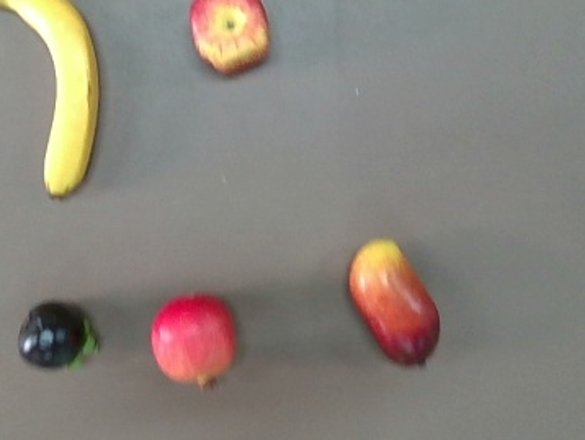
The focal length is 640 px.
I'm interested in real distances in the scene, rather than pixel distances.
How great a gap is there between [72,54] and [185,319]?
0.247 meters

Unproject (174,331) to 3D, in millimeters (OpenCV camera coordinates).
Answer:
(-104, 97, 548)

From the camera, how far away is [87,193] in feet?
1.920

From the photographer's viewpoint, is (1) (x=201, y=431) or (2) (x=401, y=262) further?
(1) (x=201, y=431)

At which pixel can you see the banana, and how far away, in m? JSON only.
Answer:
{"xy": [62, 82], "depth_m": 0.530}

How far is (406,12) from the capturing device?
57.2cm

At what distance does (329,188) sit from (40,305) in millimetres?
291

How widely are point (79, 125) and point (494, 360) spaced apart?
0.455 meters

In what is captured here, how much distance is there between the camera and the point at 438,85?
586mm

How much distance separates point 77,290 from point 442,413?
1.256 ft

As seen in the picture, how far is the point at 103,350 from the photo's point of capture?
0.614 meters

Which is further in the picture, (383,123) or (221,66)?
(383,123)

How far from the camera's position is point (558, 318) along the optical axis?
63.3 cm

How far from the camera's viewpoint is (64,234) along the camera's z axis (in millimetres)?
591

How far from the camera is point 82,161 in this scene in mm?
558

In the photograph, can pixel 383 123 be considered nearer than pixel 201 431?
Yes

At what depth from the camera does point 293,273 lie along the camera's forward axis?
0.610 metres

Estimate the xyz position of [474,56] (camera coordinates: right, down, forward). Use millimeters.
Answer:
(164, -148, 583)
